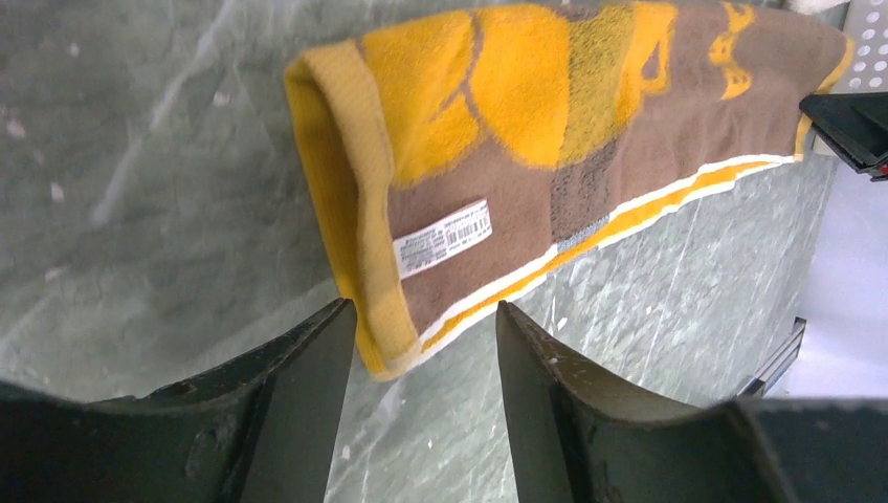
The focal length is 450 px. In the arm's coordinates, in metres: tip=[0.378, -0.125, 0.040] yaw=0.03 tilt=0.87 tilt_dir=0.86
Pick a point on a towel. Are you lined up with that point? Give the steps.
Towel: pixel (513, 128)
Spot straight below the gripper: (398, 293)
Gap right in the picture ≈ 0.062 m
Gap up in the picture ≈ 0.056 m
Picture right, in the arm's axes = (cos(yaw), sin(yaw)) = (cos(0.03), sin(0.03)) = (1.000, 0.030)
Picture up, in the arm's axes = (-sin(yaw), cos(yaw)) = (-0.030, 1.000)
Move = gap right · picture right + gap up · picture up = 0.062 · (1.000, 0.030) + 0.056 · (-0.030, 1.000) = (0.060, 0.058) m
Target = tip + move = (0.378, -0.125) + (0.060, 0.058) = (0.438, -0.067) m
Length of the move = √(0.060² + 0.058²) = 0.083 m
Lined up (within 0.02 m)? 0.083 ≥ 0.02, so no
